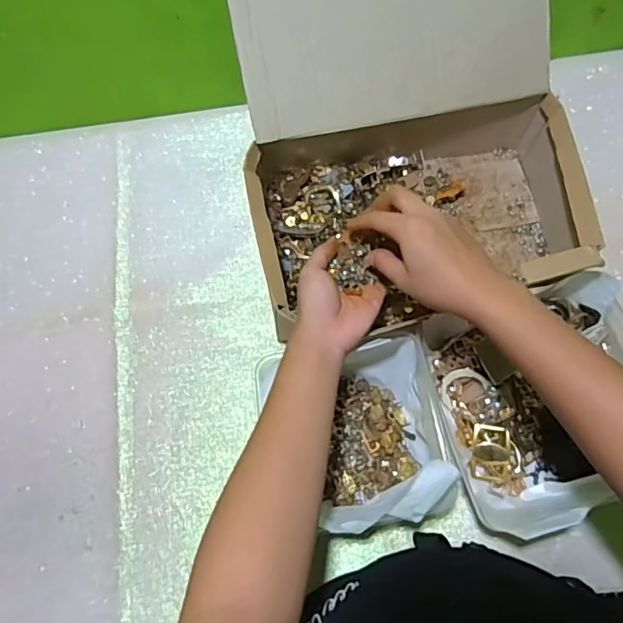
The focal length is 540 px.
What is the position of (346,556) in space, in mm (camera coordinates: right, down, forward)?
(32, 224, 513)

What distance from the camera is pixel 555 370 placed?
351mm

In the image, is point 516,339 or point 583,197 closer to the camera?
point 516,339

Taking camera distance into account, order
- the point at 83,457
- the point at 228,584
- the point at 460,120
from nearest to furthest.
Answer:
1. the point at 228,584
2. the point at 83,457
3. the point at 460,120

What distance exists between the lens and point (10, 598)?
522 mm

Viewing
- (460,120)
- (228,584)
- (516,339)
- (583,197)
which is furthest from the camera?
(460,120)

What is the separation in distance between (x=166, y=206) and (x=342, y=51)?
28.4 cm

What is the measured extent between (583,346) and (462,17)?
36.3 centimetres

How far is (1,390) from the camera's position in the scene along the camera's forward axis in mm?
595

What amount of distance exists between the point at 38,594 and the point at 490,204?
617mm

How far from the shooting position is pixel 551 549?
0.512 metres

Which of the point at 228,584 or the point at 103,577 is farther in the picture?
the point at 103,577

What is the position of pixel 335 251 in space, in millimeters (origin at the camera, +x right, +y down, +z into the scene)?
(22, -55, 485)

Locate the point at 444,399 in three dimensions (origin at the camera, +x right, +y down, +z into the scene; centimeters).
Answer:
(13.0, 8.5, 53.0)

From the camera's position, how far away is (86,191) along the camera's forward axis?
0.674m

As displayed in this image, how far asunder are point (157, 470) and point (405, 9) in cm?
53.1

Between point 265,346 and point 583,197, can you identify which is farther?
point 265,346

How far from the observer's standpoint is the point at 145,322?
60.7cm

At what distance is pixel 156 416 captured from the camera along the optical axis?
1.876ft

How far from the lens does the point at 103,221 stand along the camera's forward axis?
0.657m

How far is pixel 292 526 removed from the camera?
0.358 m

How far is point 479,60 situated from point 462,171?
143mm

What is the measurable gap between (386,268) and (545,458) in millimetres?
257
